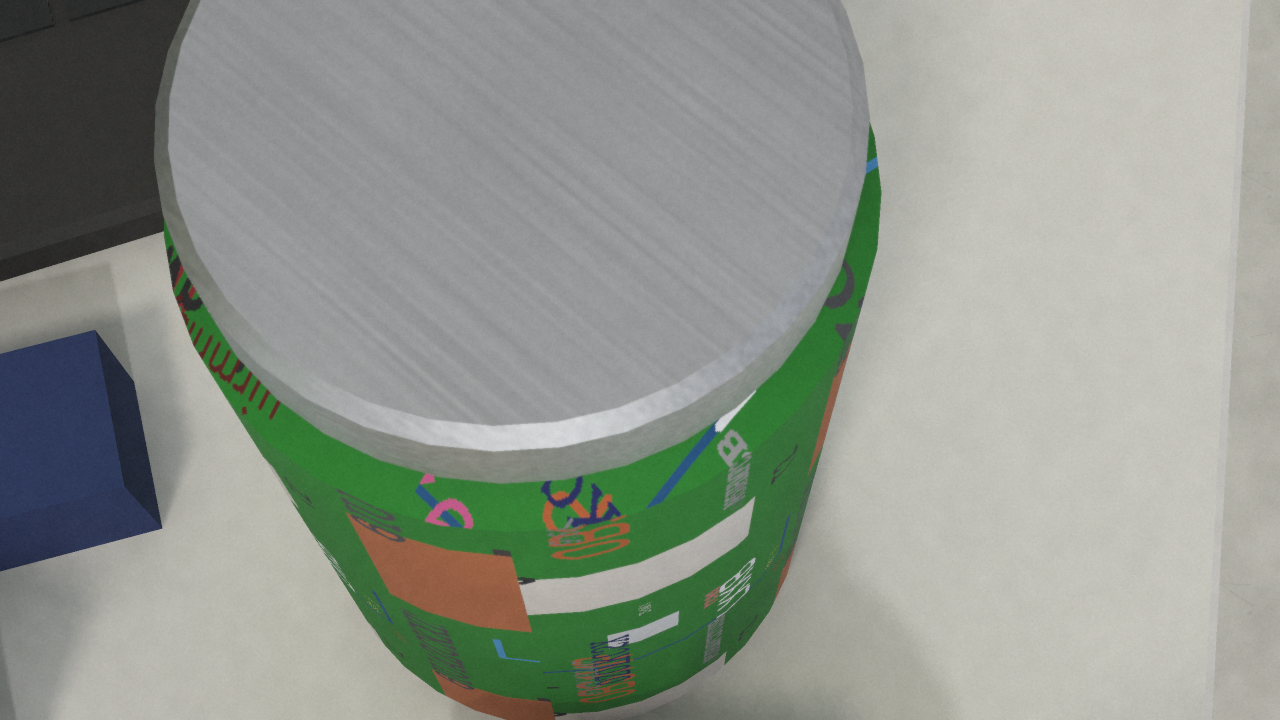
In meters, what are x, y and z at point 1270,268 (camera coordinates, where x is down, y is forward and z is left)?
(-0.063, 1.274, -0.434)

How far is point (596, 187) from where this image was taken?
0.19m

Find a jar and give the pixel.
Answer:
(530, 311)

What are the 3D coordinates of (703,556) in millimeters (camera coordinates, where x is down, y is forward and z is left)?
(25, 235, -8)

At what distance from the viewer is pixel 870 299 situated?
1.152 feet

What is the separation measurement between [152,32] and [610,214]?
196 millimetres

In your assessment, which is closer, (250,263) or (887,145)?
(250,263)

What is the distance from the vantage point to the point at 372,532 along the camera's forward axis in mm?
216

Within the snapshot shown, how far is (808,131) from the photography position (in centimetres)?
19.6

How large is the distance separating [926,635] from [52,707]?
0.506 feet

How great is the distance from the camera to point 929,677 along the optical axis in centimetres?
32.5

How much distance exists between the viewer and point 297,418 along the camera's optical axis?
202 mm

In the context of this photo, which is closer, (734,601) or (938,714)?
(734,601)

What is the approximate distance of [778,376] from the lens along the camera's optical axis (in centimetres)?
20.4

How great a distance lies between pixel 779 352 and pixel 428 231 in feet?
0.13

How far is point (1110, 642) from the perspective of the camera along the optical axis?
1.074ft

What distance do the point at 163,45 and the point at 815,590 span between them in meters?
0.16

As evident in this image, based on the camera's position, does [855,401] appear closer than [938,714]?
No
